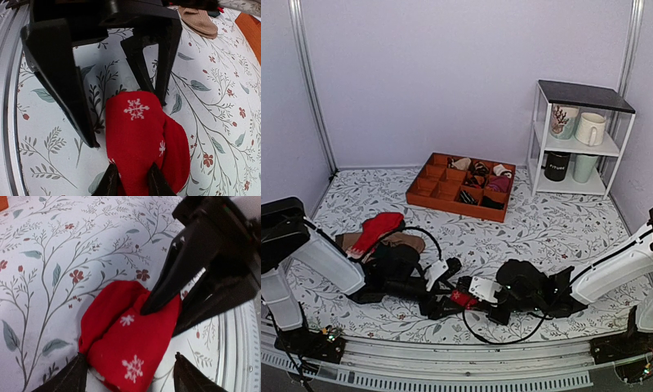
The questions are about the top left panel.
Input: How far must I push the gripper forward so the fingertips line up with the socks at pixel (138,130), in cm? Reply in plain English.
Output: The socks at pixel (138,130): 0.7 cm.
Input: What translation, sideways and vertical only, points the jaws at the socks at pixel (138,130), in cm? Reply in plain English.
Output: Needs 0.4 cm right and 3.1 cm up to point at the socks at pixel (138,130).
